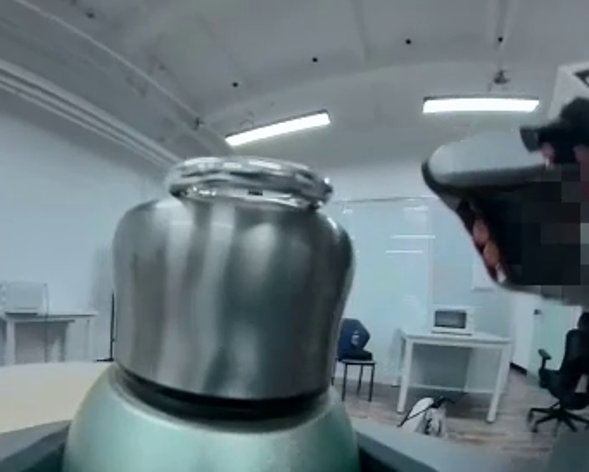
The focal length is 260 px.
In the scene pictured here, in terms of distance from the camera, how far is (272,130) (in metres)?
2.86

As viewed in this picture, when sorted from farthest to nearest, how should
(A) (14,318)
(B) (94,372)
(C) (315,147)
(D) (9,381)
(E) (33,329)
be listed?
(C) (315,147) > (E) (33,329) > (A) (14,318) > (B) (94,372) > (D) (9,381)

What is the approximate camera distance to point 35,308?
1199 mm

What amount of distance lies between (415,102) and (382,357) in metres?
3.26

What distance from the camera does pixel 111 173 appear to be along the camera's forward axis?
2.65 meters

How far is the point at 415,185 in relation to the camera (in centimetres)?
356.5

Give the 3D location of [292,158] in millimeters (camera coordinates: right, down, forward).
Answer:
(1, -1188, 4133)

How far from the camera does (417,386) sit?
9.727 feet

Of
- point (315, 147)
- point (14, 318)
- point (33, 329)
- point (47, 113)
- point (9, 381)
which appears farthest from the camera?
point (315, 147)

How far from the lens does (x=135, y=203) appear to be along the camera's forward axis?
117.37 inches

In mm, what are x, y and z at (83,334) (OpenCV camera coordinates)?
(-2180, 988, 2000)

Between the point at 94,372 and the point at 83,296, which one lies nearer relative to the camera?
the point at 94,372

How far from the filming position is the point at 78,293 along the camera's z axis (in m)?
2.04

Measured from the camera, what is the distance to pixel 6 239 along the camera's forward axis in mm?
1380

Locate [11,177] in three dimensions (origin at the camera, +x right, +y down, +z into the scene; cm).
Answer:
(-242.2, -71.1, 148.2)

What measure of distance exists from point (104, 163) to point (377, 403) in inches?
159.52

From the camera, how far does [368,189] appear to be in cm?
371.7

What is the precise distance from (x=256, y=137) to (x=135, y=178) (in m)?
1.64

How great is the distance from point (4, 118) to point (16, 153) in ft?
1.23

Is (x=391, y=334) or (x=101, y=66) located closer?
(x=101, y=66)

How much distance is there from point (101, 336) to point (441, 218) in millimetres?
4383

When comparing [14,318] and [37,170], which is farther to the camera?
[37,170]

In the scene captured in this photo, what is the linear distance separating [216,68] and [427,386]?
15.042 feet
